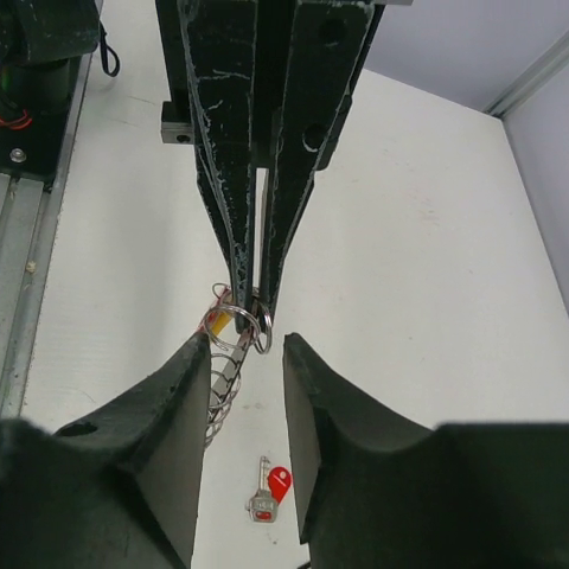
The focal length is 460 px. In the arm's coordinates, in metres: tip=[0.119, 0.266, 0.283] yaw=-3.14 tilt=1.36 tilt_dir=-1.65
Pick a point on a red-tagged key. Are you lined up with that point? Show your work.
Red-tagged key: pixel (273, 488)
Spot straight below the gripper: (128, 447)
Offset right in the image ~ 0.127 m
Offset up in the image ~ -0.028 m
Image right, in the arm's axes = (cos(yaw), sin(yaw)) = (cos(-3.14), sin(-3.14)) = (-1.000, -0.002)
Image up, in the arm's axes = (-sin(yaw), cos(yaw)) = (0.002, -1.000)
Move = offset right * image right + offset up * image up = 0.127 * (-1.000, -0.002) + (-0.028) * (0.002, -1.000) = (-0.127, 0.028) m
Goal = tip + move = (0.119, 0.266) + (-0.127, 0.028) = (-0.008, 0.294) m
Distance to move = sqrt((-0.127)**2 + 0.028**2) = 0.130 m
Lined up (within 0.02 m)? 0.130 >= 0.02, so no
